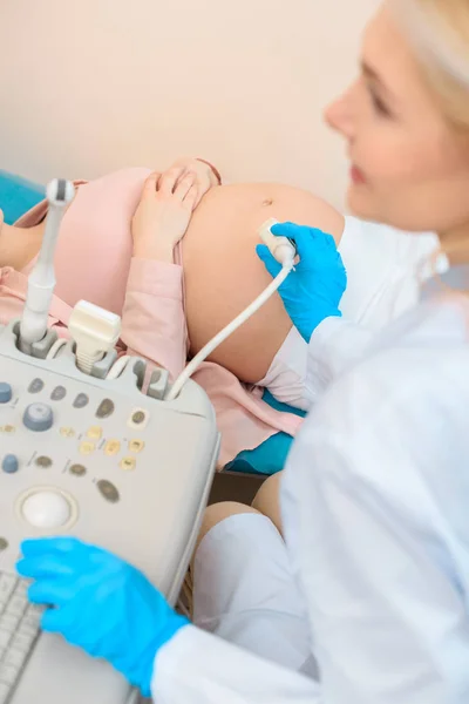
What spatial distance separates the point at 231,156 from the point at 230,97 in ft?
0.40

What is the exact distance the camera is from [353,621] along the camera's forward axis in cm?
46

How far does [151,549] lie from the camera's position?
0.52 meters

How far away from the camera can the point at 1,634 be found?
441 millimetres

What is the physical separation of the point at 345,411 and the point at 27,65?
4.17ft

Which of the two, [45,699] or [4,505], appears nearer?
[45,699]

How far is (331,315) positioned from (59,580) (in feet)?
1.98

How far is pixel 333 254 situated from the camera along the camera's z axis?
1.01 m

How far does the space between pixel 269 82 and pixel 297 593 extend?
3.29 ft

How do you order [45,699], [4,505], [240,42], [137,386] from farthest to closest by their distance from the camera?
[240,42] → [137,386] → [4,505] → [45,699]

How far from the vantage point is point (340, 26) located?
1234 millimetres

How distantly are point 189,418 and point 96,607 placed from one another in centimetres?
19

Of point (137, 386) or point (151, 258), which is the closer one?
point (137, 386)

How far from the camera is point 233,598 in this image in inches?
28.2

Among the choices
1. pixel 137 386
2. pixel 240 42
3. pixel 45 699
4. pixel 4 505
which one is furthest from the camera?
pixel 240 42

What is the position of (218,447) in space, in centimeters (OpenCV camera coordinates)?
(-2, 9, 64)

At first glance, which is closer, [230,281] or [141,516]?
[141,516]

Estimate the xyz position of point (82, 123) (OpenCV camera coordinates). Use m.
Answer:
(-0.33, -0.50, 1.44)

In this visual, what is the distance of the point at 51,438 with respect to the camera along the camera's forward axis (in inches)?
22.3

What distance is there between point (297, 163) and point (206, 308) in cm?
46

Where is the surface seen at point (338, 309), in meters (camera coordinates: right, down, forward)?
(0.17, -0.07, 1.06)

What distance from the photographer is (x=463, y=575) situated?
17.5 inches

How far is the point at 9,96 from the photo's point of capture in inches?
57.4
